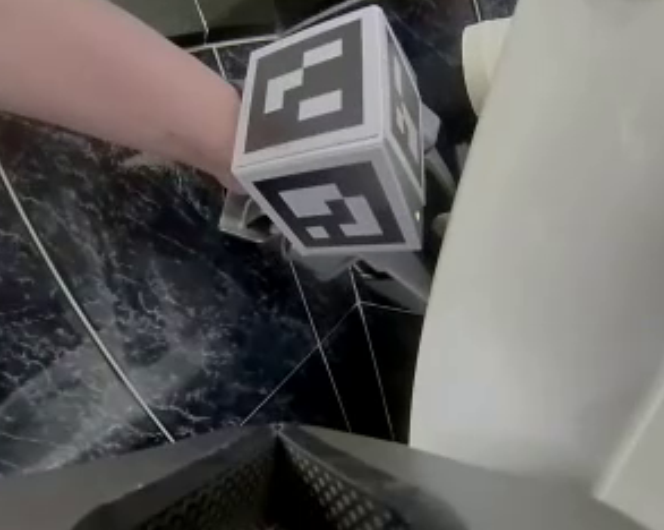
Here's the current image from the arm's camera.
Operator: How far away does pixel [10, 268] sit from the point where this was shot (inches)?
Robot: 7.4 inches
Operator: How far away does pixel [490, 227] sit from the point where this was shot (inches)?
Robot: 4.0 inches
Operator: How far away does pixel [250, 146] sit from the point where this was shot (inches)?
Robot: 5.4 inches
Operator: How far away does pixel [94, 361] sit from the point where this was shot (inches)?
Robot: 9.8 inches
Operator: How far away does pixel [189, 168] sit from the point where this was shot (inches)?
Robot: 11.9 inches
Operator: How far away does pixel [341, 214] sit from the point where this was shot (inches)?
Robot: 5.8 inches
